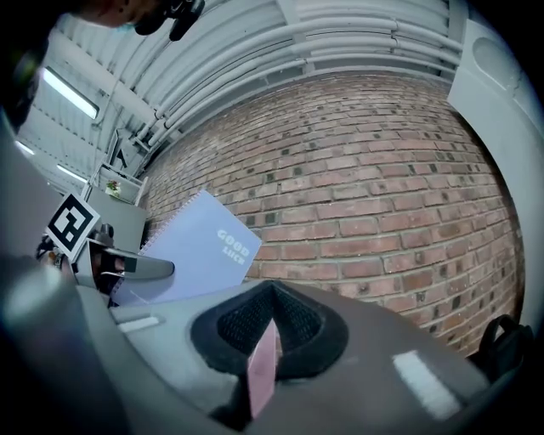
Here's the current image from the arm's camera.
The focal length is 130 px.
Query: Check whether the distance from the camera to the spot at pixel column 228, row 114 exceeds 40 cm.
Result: yes
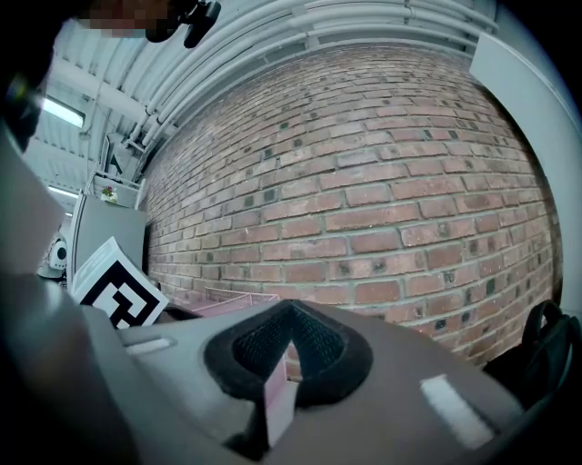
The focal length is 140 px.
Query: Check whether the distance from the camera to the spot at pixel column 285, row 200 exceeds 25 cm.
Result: yes
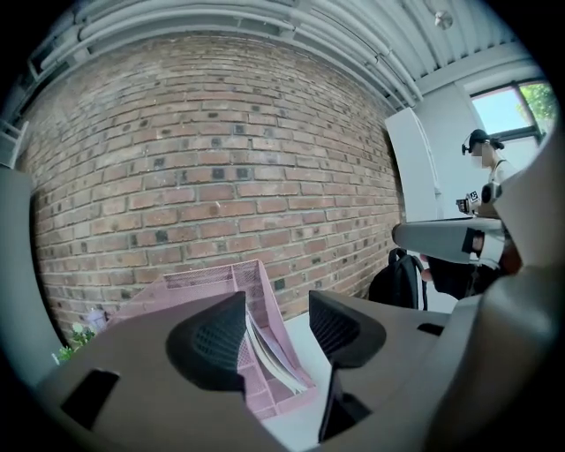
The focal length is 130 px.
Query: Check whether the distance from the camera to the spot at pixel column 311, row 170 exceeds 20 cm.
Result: yes
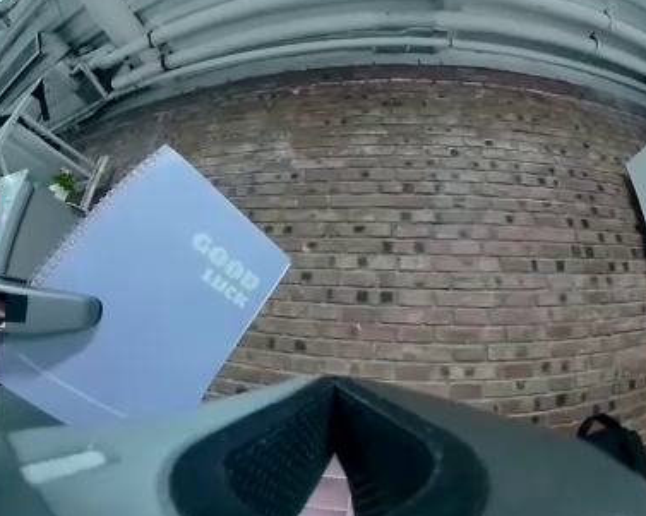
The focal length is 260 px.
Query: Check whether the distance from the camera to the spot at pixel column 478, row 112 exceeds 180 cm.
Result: no
